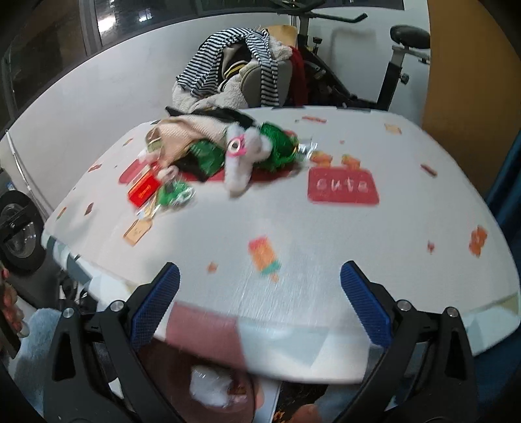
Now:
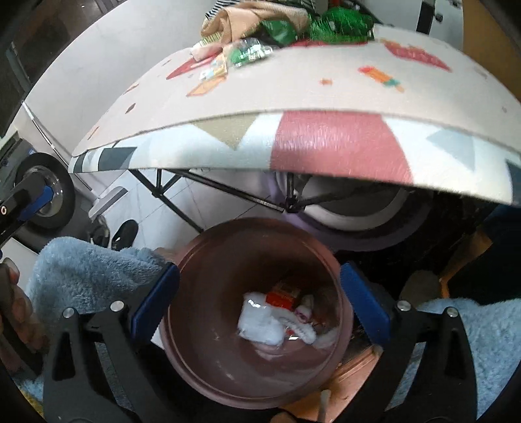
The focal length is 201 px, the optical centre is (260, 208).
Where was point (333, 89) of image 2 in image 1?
[213, 280]
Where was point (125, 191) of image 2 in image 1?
hidden
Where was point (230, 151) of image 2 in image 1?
hidden
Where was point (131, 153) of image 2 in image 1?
[89, 282]
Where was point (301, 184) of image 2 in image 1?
hidden
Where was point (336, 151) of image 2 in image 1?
[199, 344]
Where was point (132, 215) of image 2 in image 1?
hidden
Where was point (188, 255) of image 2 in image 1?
hidden
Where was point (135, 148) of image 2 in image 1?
[91, 278]
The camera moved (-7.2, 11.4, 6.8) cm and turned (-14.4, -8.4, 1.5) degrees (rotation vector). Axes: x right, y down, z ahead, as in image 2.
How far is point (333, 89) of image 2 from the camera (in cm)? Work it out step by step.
Same point in image 1: (213, 280)
Lens distortion: too large to triangulate
Depth by eye ≈ 12.7 cm
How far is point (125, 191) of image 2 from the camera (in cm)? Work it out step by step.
Same point in image 1: hidden, so can't triangulate
Depth by eye ≈ 101.6 cm
